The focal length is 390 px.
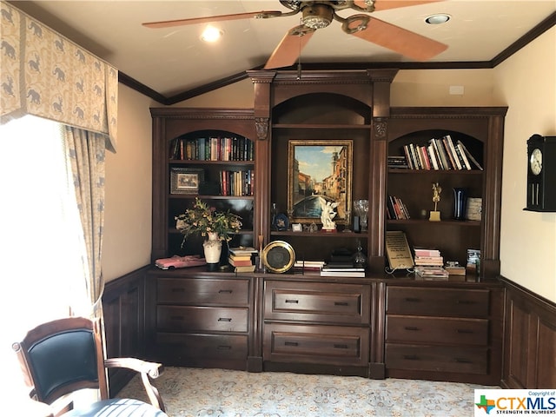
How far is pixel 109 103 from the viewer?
2.43 metres

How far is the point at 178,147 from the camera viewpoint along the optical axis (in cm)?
360

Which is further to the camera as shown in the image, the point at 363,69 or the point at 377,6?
the point at 363,69

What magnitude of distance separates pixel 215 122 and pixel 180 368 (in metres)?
2.15

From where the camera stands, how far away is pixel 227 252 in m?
3.76

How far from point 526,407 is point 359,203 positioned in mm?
1888

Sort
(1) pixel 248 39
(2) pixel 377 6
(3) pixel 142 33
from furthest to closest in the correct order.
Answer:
(1) pixel 248 39, (3) pixel 142 33, (2) pixel 377 6

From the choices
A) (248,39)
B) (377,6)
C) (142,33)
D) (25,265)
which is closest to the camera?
(377,6)

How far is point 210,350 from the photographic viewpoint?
11.0ft

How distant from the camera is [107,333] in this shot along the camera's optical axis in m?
2.82

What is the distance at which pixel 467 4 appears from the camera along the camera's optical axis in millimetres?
2412

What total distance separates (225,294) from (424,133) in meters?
2.29

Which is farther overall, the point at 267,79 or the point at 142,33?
the point at 267,79

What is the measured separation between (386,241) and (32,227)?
2.69 m

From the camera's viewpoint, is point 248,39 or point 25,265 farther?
point 248,39

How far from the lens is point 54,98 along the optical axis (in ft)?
6.31

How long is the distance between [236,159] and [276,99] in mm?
635

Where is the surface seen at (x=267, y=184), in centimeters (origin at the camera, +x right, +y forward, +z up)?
(-9, 339, 21)

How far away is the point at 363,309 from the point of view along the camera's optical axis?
321 centimetres

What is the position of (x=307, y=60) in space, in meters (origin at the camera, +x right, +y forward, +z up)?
(0.26, 3.54, 1.34)

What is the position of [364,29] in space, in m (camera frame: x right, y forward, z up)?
(0.33, 1.51, 0.69)

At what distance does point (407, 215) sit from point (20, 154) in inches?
114

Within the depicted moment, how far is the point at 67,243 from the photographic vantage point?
2217 millimetres
